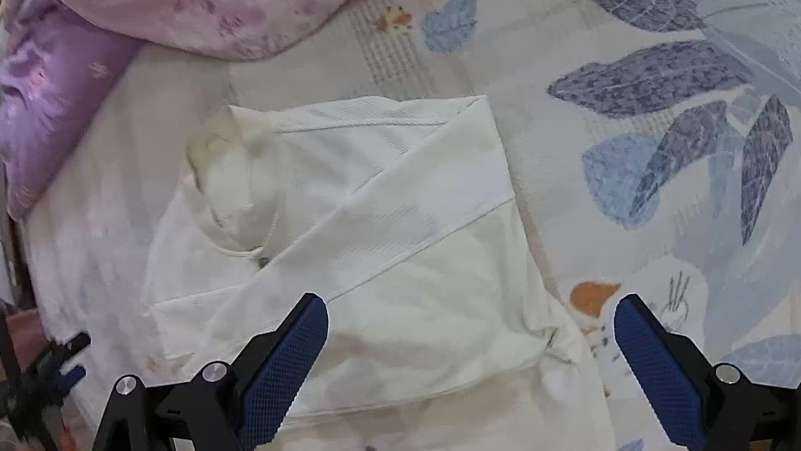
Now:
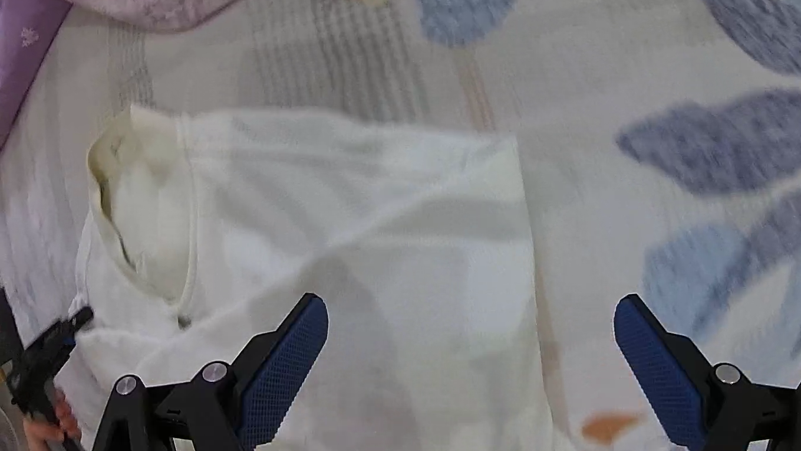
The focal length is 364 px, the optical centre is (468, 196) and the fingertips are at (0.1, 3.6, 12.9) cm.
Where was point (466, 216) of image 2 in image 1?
[464, 142]
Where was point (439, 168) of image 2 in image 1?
[445, 118]
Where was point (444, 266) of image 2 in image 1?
[455, 173]
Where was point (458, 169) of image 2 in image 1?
[456, 117]
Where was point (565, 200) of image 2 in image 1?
[523, 128]
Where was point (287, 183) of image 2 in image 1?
[352, 141]
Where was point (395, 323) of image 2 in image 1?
[426, 218]
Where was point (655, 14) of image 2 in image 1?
[561, 15]
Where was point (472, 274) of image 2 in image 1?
[473, 175]
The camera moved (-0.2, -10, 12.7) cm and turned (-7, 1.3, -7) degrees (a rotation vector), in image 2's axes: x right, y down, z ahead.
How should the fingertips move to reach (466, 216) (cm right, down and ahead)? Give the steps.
Same point in image 1: (464, 142)
Lens distortion: small
Without the rotation = (464, 142) rotated by (7, -1.3, 7) degrees = (465, 95)
Shift in y = 95 - 216 = -121 px
Pixels from centre = 95 - 196 = -101 px
Depth = (focal length × move down - pixels from centre × move ahead) / shift = (364 × (-10) - (-101) × 12.7) / (-121) = (-3640 - (-1282.7)) / (-121) = -2357.3 / (-121) = 19.5 cm
Right of the camera = (x - centre x) × depth / focal length = (466 - 468) × 19.5 / 364 = -0.1 cm
Down from the camera = (y - centre y) × depth / focal length = (216 - 196) × 19.5 / 364 = 1.1 cm
From the fingertips = (right, down, depth) - fingertips = (-0.1, 1.1, 19.5) - (0.1, 3.6, 12.9) = (-0.2, -2.5, 6.6) cm
Would the fingertips close on that exact spot? no
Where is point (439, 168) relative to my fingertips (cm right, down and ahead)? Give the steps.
Same point in image 1: (445, 118)
Lens distortion: small
Without the rotation = (445, 118) rotated by (7, -1.3, 7) degrees = (449, 67)
Shift in y = 67 - 168 = -101 px
Pixels from centre = 67 - 196 = -129 px
Depth = (focal length × move down - pixels from centre × move ahead) / shift = (364 × (-10) - (-129) × 12.7) / (-101) = (-3640 - (-1638.3)) / (-101) = -2001.7 / (-101) = 19.8 cm
Right of the camera = (x - centre x) × depth / focal length = (439 - 468) × 19.8 / 364 = -1.6 cm
Down from the camera = (y - centre y) × depth / focal length = (168 - 196) × 19.8 / 364 = -1.5 cm
From the fingertips = (right, down, depth) - fingertips = (-1.6, -1.5, 19.8) - (0.1, 3.6, 12.9) = (-1.7, -5.1, 6.9) cm
Would the fingertips close on that exact spot? no
